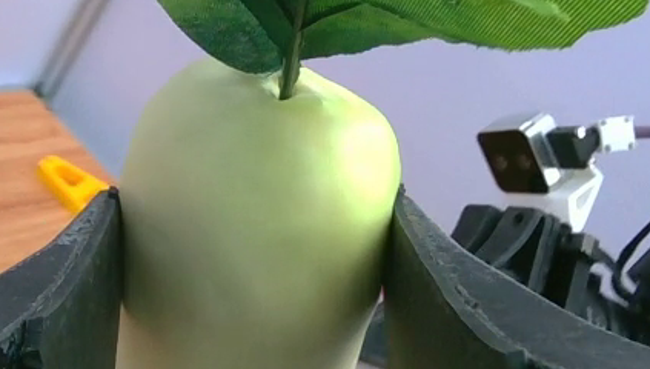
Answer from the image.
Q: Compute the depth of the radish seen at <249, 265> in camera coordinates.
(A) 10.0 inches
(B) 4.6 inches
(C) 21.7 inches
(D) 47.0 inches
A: B
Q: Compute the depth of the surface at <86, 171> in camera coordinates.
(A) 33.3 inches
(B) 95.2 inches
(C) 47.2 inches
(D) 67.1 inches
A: A
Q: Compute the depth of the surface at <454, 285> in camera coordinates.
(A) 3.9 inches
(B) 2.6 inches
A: A
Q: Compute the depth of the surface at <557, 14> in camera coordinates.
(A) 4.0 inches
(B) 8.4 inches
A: A
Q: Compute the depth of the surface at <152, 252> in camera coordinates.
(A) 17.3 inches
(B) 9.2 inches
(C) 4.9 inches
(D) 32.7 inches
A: C
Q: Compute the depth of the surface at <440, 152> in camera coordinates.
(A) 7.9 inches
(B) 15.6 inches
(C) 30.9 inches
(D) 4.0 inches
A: C
